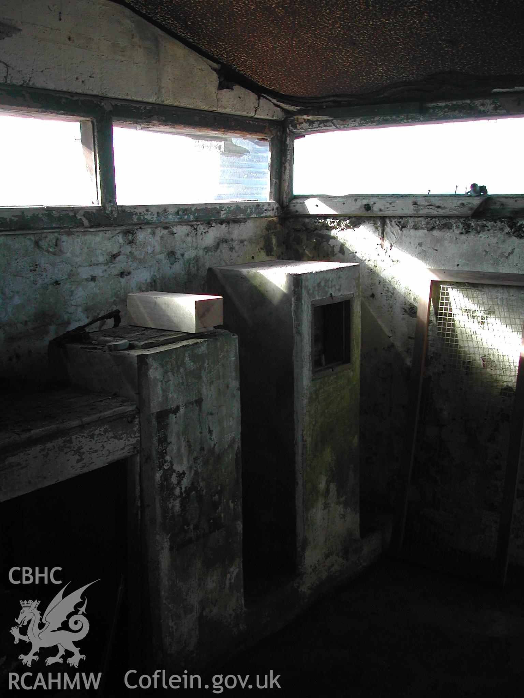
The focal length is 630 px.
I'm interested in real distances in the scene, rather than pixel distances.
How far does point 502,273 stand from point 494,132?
0.81 meters

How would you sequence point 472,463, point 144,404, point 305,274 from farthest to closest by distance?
point 472,463 > point 305,274 > point 144,404

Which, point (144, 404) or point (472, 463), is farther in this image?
point (472, 463)

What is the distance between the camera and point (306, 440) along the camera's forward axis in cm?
328

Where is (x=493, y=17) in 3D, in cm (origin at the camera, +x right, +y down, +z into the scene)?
(95, -137, 259)

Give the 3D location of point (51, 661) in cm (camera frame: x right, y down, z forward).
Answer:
(-75, 111, 222)

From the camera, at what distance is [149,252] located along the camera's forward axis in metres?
3.27

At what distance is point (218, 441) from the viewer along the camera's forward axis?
8.92 feet

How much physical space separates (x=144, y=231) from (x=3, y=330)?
921 millimetres

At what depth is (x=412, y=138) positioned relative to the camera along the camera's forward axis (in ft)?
12.7

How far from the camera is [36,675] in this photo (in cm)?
219

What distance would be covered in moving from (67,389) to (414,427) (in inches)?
86.0

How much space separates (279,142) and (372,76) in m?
0.96

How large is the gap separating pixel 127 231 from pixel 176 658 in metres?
1.97

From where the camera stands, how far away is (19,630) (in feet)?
6.97

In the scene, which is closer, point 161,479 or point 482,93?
point 161,479

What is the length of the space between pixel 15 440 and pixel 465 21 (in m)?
2.44

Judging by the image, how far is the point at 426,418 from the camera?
3.93 meters

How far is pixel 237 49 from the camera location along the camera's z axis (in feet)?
10.7

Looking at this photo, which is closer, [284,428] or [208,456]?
[208,456]

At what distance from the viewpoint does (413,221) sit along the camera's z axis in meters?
3.89

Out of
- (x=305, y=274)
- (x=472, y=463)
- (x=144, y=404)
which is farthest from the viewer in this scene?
(x=472, y=463)

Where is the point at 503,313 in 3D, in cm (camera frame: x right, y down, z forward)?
(139, -21, 362)
